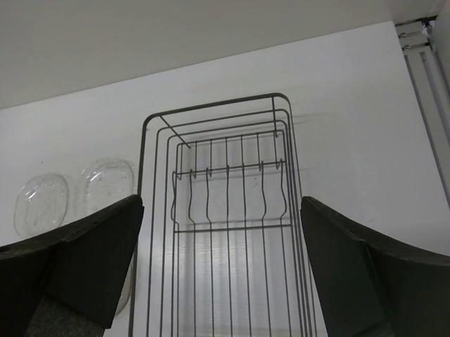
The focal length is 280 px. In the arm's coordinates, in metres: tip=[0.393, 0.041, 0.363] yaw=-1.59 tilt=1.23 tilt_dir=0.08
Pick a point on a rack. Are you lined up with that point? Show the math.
Rack: pixel (227, 272)
Spot straight below the gripper: (285, 244)
Error right in the image ≈ -0.100 m
Error up in the image ≈ -0.043 m
Image right, in the arm's axes = (cos(yaw), sin(yaw)) = (cos(-1.59), sin(-1.59)) = (-0.019, -1.000)
Image up, in the arm's axes = (-sin(yaw), cos(yaw)) = (1.000, -0.019)
Move = error right × image right + error up × image up = -0.100 × (-0.019, -1.000) + (-0.043) × (1.000, -0.019) = (-0.041, 0.101) m
Target = tip + move = (0.393, 0.041) + (-0.041, 0.101) = (0.352, 0.142) m
Length of the move = √((-0.041)² + 0.101²) = 0.109 m
Lined up (within 0.02 m)? 0.109 ≥ 0.02, so no
